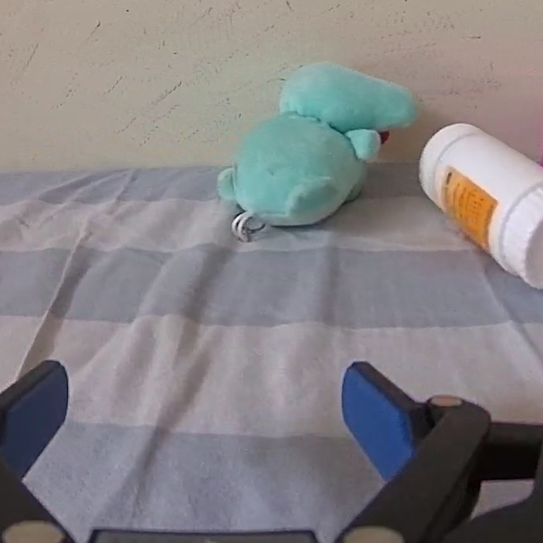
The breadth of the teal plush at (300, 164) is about 6 cm.
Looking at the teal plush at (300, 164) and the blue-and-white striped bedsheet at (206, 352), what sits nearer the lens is the blue-and-white striped bedsheet.
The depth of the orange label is 26 cm.
